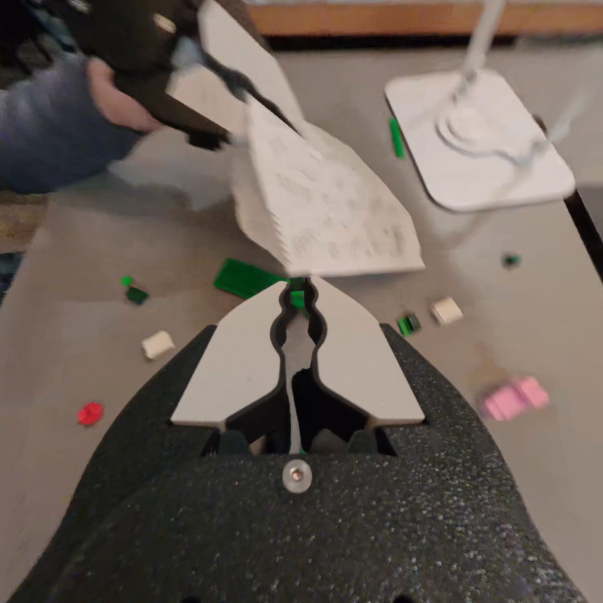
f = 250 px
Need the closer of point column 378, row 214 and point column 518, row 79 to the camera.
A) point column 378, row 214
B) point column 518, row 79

A

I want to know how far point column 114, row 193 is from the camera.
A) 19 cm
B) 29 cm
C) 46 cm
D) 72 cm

B

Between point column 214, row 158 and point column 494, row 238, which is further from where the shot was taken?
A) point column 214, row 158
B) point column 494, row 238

A

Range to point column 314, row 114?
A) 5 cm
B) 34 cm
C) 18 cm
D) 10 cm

B

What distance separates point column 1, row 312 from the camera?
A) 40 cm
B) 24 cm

B

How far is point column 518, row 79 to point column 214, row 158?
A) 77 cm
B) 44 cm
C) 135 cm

B

